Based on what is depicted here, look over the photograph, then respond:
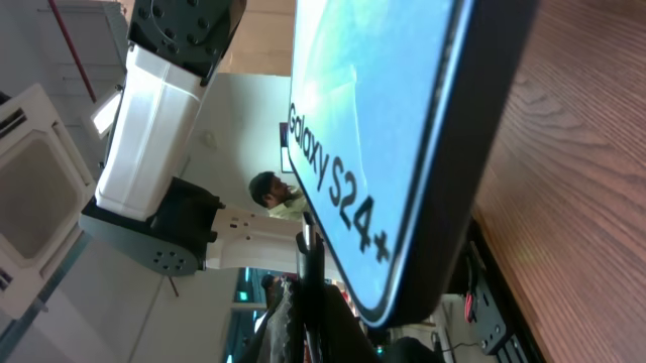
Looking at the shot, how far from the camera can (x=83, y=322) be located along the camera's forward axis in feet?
7.687

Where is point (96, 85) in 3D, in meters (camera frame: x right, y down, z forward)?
(-2.188, -0.931, 3.176)

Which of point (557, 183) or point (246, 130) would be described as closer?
point (557, 183)

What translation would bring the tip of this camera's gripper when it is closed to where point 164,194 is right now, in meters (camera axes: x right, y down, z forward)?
(-0.152, -0.021, 0.223)

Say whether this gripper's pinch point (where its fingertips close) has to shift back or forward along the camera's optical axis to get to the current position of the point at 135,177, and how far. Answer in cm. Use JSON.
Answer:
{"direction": "forward", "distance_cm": 19.6}

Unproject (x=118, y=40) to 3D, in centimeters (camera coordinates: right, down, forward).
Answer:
(-184.0, -127.4, 296.4)

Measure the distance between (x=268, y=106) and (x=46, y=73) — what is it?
1978 millimetres

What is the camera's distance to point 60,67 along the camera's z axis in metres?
2.975

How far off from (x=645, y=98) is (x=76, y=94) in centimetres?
396.2

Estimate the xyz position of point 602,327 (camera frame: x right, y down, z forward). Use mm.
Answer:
(227, 119, 262)

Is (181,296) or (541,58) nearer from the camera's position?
(541,58)

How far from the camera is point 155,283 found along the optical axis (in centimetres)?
340.3

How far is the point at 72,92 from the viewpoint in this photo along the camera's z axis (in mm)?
3112

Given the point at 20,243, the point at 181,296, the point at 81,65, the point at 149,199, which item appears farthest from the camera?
the point at 181,296

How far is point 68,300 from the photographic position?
7.428 feet

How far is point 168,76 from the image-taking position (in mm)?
234

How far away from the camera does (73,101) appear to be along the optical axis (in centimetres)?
309.4

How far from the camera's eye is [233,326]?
3.628 meters

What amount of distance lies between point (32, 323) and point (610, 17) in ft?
9.169

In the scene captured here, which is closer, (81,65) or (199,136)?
(81,65)

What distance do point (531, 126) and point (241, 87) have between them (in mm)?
3451

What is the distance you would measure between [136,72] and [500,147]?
0.397m

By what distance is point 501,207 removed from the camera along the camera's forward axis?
400 millimetres

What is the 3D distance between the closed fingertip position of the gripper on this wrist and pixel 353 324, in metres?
0.028

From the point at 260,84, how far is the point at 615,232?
11.417 ft

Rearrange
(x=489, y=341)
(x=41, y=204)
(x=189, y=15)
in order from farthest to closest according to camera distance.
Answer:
(x=41, y=204), (x=489, y=341), (x=189, y=15)

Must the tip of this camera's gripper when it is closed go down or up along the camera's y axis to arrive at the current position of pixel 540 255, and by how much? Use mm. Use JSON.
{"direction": "down", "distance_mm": 42}
